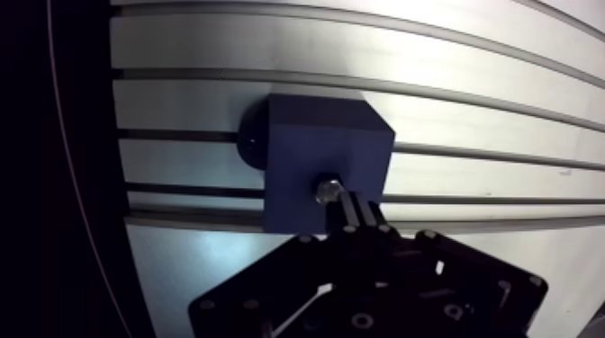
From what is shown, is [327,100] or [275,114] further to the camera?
[327,100]

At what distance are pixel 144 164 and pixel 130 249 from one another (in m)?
0.10

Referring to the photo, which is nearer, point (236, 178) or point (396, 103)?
point (396, 103)

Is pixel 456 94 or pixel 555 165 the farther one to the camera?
pixel 555 165

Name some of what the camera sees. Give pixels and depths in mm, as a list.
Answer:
- blue block [306,144]: 197 mm
- table [469,109]: 264 mm

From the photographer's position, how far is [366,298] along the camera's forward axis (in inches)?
3.57

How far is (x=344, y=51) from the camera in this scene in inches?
9.46

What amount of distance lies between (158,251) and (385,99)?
0.24 m

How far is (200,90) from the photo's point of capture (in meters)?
0.25

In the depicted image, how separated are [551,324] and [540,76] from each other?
45.6 cm

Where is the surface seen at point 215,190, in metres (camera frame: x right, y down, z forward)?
(-0.063, 0.015, 0.292)

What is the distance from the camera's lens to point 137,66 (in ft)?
0.77

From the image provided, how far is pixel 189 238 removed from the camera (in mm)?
294

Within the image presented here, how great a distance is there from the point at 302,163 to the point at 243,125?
0.253 feet

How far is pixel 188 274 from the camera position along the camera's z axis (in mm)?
314

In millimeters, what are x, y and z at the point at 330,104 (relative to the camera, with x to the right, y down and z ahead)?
(28, -47, 234)

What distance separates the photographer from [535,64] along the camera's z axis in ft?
0.81

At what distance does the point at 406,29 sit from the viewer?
24.0cm
